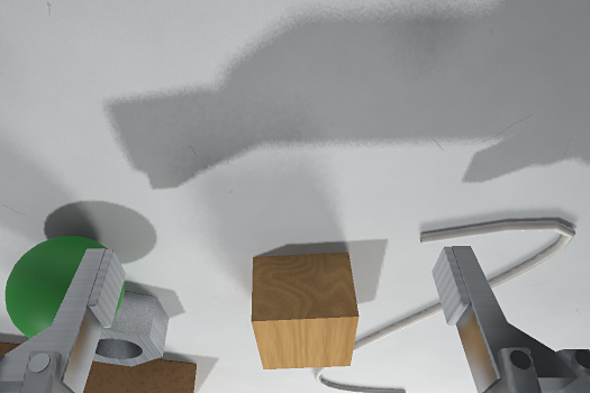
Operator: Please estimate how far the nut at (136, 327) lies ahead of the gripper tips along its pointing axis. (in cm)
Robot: 1.2 cm
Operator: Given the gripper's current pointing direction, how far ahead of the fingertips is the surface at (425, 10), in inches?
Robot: 1.1 in
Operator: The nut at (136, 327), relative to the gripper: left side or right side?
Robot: left
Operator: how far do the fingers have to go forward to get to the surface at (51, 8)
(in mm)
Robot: 28 mm
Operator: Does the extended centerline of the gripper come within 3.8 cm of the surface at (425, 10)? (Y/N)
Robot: N
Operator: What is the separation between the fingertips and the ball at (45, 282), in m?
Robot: 0.078 m
